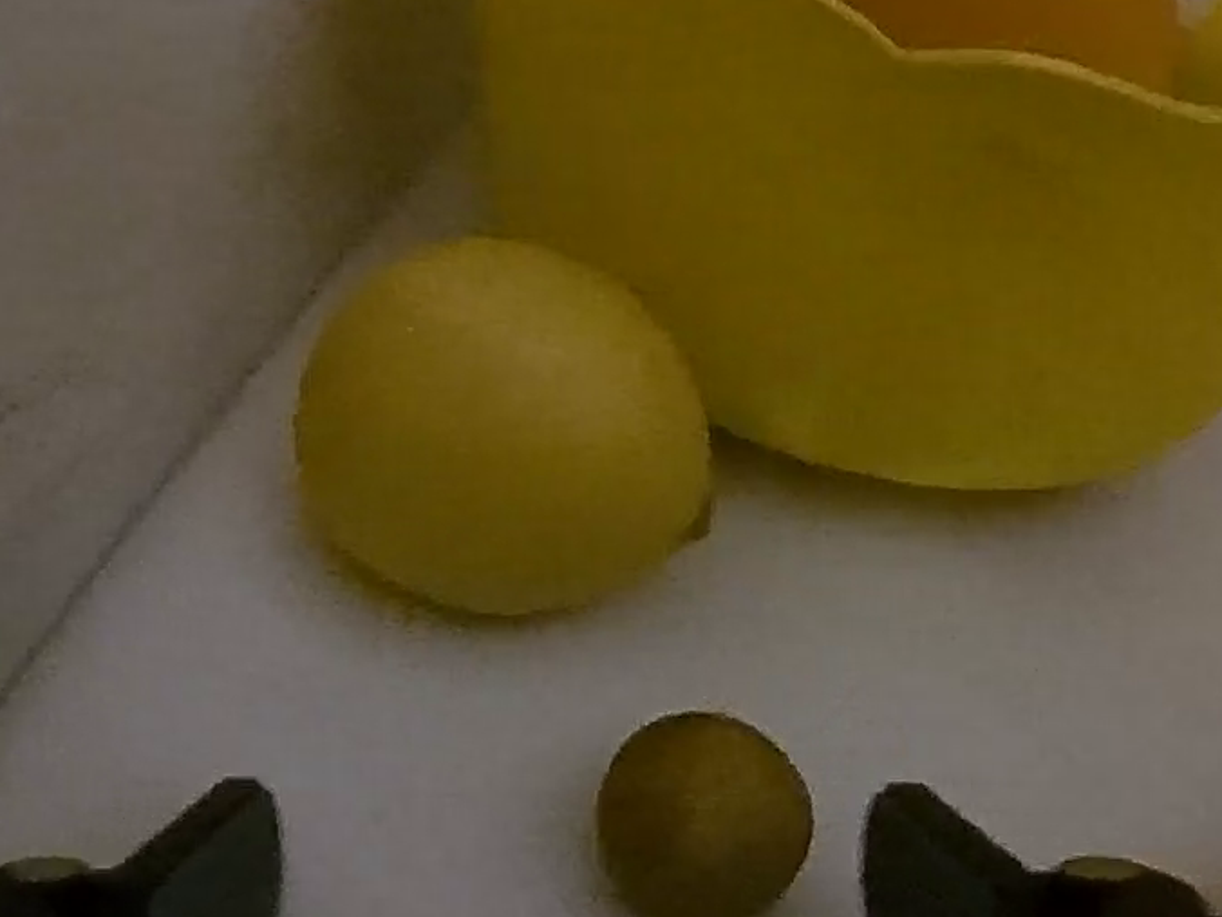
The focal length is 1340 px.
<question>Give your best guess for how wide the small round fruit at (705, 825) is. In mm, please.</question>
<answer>27 mm</answer>
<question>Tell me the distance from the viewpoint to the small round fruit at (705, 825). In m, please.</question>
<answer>0.153 m</answer>
